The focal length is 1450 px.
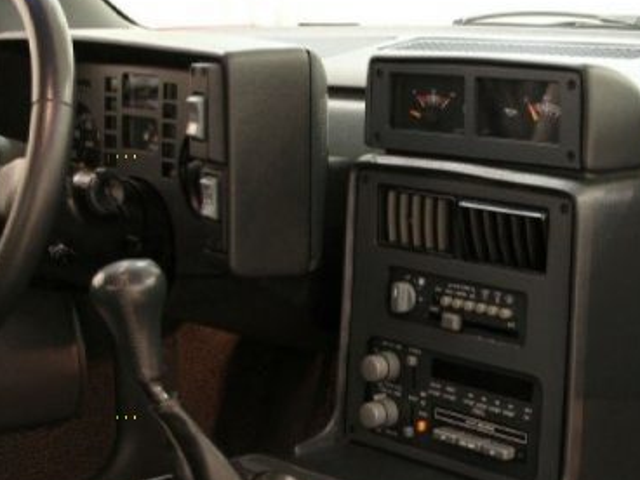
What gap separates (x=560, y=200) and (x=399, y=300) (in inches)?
10.6

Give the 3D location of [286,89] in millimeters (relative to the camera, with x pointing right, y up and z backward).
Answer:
(-37, 168, -1646)

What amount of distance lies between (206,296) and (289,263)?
1.50ft

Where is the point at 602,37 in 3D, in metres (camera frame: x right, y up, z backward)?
(0.43, 0.31, -2.18)

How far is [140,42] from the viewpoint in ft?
5.78

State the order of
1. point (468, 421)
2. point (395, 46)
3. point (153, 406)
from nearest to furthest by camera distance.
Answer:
point (153, 406)
point (468, 421)
point (395, 46)

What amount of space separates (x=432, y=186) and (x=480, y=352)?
20 centimetres

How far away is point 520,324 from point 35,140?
53cm

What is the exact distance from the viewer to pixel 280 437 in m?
2.40

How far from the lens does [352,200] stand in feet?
5.76

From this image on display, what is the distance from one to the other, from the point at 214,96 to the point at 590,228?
0.45 meters

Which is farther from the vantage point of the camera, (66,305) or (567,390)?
(66,305)

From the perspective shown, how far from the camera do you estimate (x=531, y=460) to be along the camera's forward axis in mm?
1542

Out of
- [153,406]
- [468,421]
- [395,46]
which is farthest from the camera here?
[395,46]

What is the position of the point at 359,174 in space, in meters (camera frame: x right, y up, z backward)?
(0.05, 0.08, -1.75)

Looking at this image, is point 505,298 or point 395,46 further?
point 395,46

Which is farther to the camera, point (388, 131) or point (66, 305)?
point (66, 305)

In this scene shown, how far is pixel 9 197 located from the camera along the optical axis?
1.54 metres

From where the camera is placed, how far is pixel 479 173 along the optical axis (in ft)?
5.22

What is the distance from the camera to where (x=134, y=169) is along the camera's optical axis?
1.81 m

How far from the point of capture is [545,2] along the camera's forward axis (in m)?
3.74

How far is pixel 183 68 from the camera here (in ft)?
5.62

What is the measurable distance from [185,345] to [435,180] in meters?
0.92
